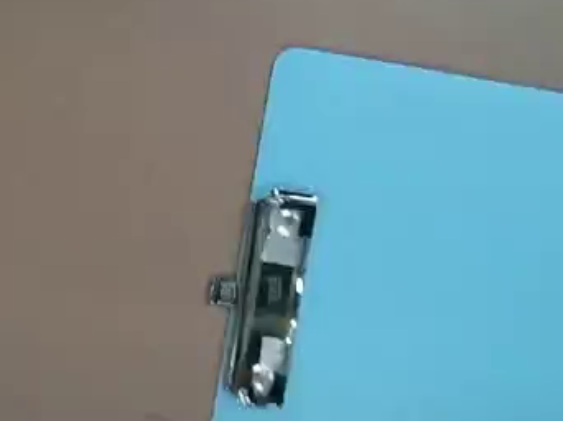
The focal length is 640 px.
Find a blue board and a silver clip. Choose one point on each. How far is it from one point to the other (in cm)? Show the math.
Blue board: pixel (511, 346), depth ≈ 29.3 cm
Silver clip: pixel (260, 293), depth ≈ 28.2 cm
Offset across the image ≈ 11.9 cm
Depth offset = 29.3 − 28.2 = 1.1 cm
Total distance = √(offset across the image² + depth offset²) = √(11.9² + 1.1²) = 12.0 cm
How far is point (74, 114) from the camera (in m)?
0.278
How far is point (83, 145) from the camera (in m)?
0.280
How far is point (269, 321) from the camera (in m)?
0.284
